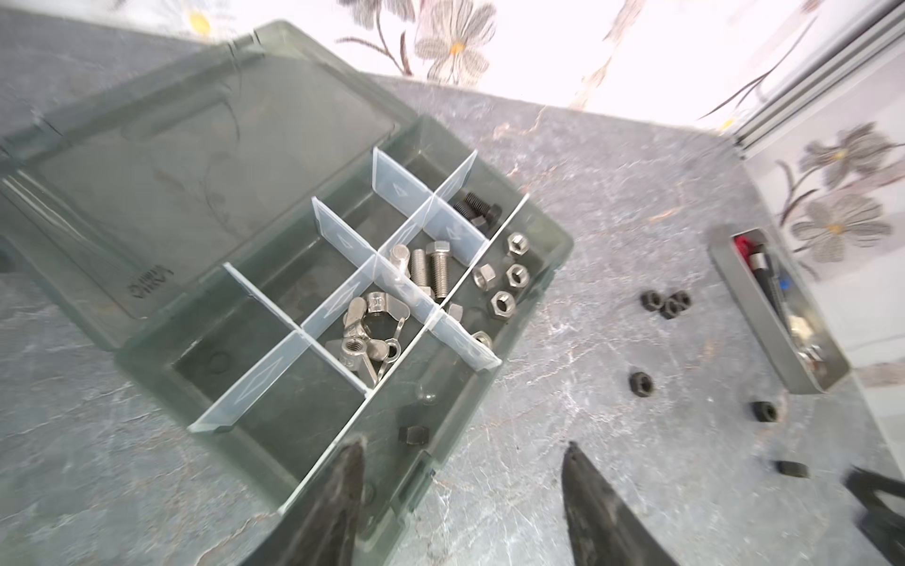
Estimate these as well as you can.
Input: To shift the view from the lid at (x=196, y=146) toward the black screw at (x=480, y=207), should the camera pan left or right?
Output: right
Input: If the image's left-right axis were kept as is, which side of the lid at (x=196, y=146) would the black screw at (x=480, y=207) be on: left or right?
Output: right
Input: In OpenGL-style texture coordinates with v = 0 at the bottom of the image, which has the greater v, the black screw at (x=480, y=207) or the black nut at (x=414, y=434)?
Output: the black screw
